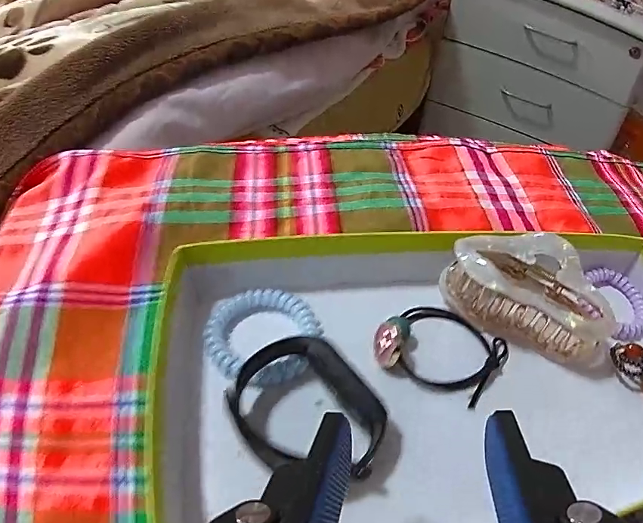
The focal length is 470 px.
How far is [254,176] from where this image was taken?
1.009 ft

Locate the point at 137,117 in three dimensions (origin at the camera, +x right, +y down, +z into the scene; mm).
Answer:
(-186, -143, 422)

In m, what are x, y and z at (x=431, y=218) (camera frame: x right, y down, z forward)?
(0.067, -0.027, 0.280)

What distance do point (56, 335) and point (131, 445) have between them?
0.076 metres

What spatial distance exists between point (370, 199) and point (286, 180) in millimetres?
58

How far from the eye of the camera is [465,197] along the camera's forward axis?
0.970 ft

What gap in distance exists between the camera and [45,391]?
0.193 m

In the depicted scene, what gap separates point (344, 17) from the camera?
22.30 inches

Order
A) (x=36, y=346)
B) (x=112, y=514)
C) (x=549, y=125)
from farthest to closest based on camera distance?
(x=549, y=125) > (x=36, y=346) > (x=112, y=514)

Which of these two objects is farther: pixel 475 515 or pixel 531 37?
pixel 531 37

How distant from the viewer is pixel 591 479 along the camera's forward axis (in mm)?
168

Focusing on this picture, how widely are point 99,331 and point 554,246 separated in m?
0.238

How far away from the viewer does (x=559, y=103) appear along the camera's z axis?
0.768 m

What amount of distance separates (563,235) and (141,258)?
0.787 feet

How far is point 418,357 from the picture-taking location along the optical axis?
21.5cm

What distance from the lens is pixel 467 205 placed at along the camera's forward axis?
28.9 centimetres

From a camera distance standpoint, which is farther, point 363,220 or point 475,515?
point 363,220

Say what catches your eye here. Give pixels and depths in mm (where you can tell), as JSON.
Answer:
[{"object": "pale blue coil hair tie", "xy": [261, 334]}, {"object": "black wristband", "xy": [306, 406], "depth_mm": 196}, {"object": "pink charm", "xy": [391, 342], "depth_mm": 204}, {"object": "plaid cloth", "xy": [68, 315], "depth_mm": 222}, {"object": "purple coil tie", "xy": [623, 300]}]
